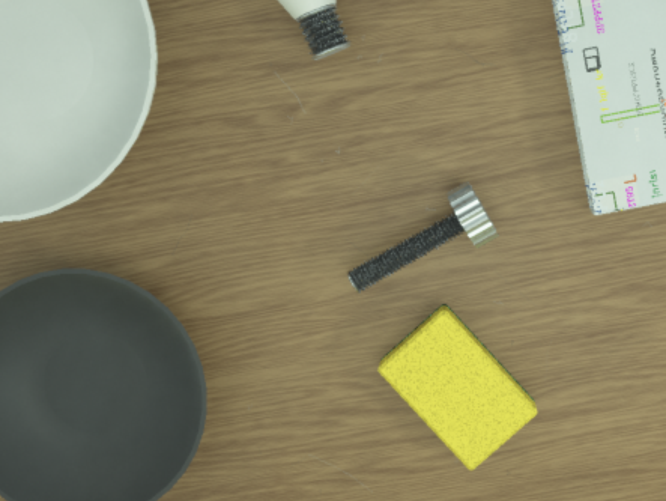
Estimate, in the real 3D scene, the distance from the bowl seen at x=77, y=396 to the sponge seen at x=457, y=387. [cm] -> Around 24.1cm
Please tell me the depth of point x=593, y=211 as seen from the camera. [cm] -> Around 72.8cm
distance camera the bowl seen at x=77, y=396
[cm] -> Around 79.0cm
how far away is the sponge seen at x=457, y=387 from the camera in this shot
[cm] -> Around 74.1cm
